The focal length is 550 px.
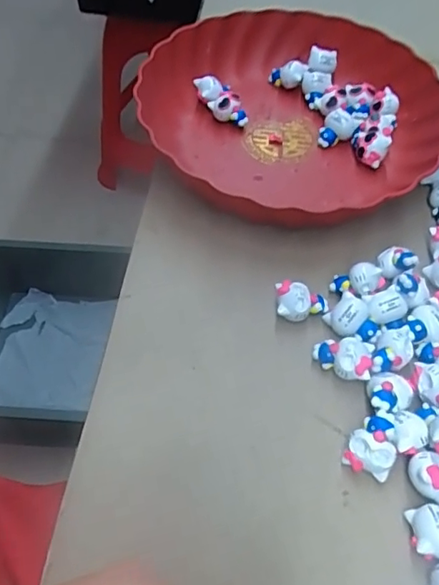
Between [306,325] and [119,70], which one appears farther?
[119,70]

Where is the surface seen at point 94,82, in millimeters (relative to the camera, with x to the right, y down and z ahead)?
(-291, -487, 1251)

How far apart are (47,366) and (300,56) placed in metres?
0.85

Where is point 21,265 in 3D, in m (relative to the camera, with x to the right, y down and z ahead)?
(-0.411, -0.056, 1.132)

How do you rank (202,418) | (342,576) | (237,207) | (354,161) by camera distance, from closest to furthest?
(342,576)
(202,418)
(237,207)
(354,161)

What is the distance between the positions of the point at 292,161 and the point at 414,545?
29.2cm

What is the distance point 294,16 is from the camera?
1.625ft

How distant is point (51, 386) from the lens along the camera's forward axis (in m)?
1.12

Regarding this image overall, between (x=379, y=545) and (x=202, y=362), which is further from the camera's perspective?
(x=202, y=362)

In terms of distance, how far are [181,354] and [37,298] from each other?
90.7cm

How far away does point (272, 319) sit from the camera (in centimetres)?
36.8

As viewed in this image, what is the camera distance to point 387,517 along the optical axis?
30.4 centimetres

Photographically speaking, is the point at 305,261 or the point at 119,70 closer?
the point at 305,261

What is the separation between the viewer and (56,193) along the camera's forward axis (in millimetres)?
1521

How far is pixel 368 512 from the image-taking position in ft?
1.00

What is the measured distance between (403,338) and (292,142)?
0.21 meters

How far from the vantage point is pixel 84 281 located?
3.780ft

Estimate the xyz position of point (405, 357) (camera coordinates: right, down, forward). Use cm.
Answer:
(11.1, 3.9, 33.8)

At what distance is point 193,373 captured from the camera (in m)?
0.35

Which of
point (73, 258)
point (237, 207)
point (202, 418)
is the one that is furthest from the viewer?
point (73, 258)

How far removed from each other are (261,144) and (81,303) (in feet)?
2.65

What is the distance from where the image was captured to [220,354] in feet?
1.16

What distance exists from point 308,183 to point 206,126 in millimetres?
108
